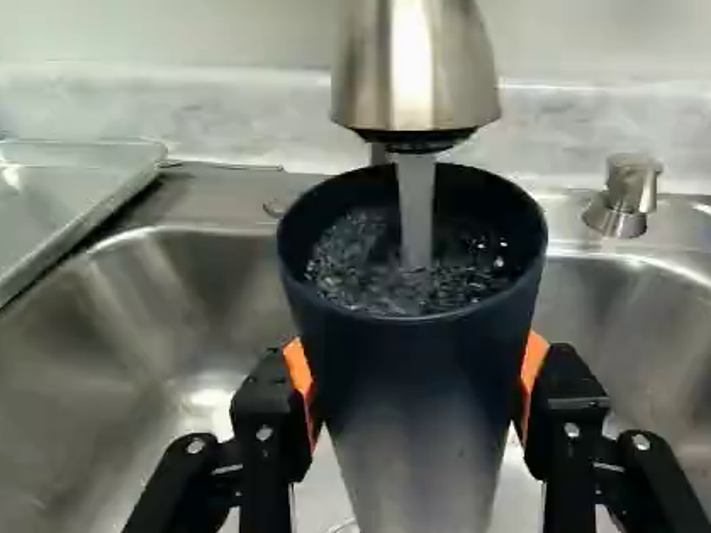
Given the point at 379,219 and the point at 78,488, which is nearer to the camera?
the point at 379,219

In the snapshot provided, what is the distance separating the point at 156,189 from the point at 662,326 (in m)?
0.484

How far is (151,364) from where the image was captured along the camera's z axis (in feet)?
1.432

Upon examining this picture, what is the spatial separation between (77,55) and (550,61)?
1.624ft

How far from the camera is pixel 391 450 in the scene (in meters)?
0.125

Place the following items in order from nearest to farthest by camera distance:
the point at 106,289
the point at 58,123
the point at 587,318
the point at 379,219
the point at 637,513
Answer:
1. the point at 637,513
2. the point at 379,219
3. the point at 587,318
4. the point at 106,289
5. the point at 58,123

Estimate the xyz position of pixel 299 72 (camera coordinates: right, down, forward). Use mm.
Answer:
(-56, -196, 415)

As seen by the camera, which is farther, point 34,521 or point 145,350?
point 145,350

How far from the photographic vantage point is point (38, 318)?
13.15 inches

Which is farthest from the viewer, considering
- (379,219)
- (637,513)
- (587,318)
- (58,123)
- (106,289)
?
(58,123)

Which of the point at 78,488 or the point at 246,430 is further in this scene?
the point at 78,488

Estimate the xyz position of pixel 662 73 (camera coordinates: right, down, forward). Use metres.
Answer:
(0.285, -0.180, 0.335)

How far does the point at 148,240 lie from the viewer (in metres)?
0.390

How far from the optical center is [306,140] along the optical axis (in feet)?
1.444

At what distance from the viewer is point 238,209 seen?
15.79 inches

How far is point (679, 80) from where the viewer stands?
0.332 m

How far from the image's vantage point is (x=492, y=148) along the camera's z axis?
1.288 ft

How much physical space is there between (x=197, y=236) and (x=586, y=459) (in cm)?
35.7

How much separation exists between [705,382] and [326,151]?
400mm

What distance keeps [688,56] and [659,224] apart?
0.525 ft

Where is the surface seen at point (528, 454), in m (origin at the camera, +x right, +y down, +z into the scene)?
(0.059, 0.064, 0.132)

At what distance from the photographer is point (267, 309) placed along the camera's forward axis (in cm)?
41.4

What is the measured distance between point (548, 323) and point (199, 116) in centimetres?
41.2
